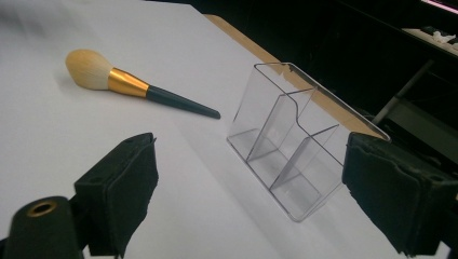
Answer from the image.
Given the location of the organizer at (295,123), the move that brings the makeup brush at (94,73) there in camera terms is 21.2 centimetres right, 5.9 centimetres down and 7.2 centimetres back.
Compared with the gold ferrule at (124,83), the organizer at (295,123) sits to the right in the photo.
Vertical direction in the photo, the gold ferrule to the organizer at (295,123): down.
